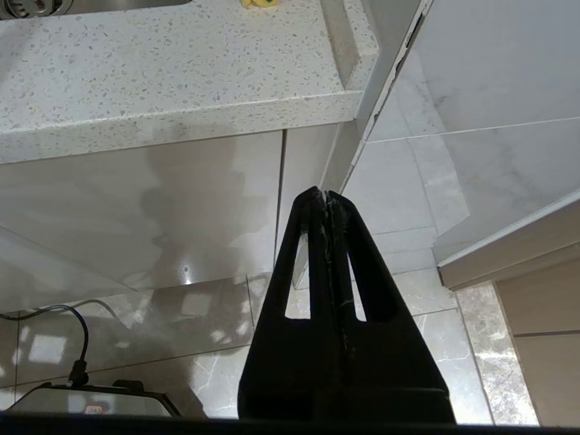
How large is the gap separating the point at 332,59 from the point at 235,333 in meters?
0.745

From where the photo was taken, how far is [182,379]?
2.856ft

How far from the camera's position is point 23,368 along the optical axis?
88.5cm

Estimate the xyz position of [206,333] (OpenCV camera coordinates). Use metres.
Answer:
(-0.195, 0.271, 0.901)

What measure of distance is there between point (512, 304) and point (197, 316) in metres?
0.723

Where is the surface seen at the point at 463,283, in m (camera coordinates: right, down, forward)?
(0.386, 0.149, 0.867)

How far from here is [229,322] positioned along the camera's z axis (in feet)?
2.988

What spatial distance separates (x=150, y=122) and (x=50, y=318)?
85.6 centimetres

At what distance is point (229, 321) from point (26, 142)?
2.318 feet

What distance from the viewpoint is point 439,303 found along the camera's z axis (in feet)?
3.034

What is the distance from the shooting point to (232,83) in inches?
11.02

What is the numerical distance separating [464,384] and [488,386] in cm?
5.4

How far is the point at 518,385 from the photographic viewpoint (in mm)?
881

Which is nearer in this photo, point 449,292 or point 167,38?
point 167,38

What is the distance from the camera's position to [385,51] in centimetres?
24.9

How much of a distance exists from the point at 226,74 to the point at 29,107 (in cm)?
13.9

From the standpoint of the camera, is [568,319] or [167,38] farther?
[568,319]

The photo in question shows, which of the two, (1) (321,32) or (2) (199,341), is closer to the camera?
(1) (321,32)

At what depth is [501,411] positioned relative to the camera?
34.37 inches

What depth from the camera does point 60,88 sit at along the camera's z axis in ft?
0.895

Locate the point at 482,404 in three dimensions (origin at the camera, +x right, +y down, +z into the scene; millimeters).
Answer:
(438, 426, 877)
